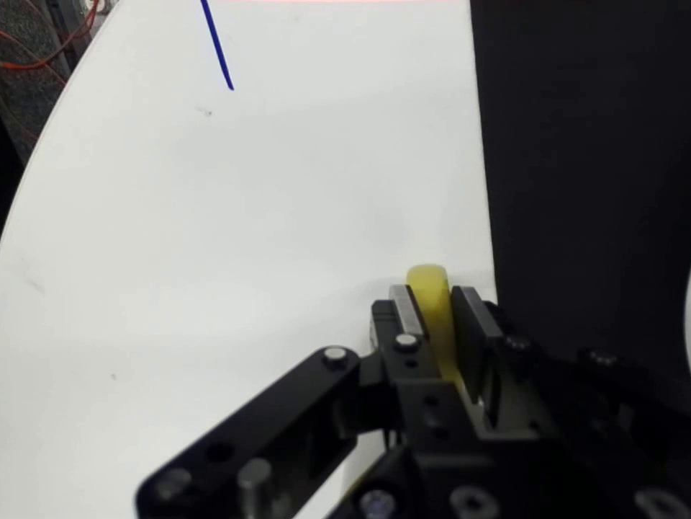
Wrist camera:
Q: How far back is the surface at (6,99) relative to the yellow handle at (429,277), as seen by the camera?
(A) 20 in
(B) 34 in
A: B
